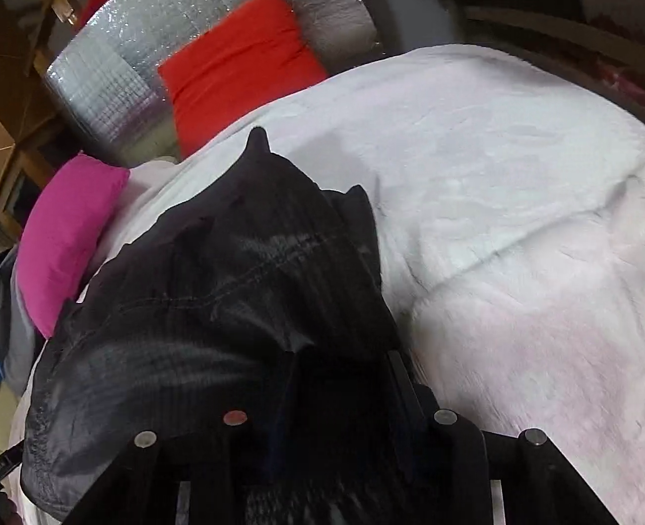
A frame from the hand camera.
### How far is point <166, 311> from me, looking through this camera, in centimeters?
14.2

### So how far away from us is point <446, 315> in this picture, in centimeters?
13.5

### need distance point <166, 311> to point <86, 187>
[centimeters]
50.9

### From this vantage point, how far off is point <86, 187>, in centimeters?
44.2

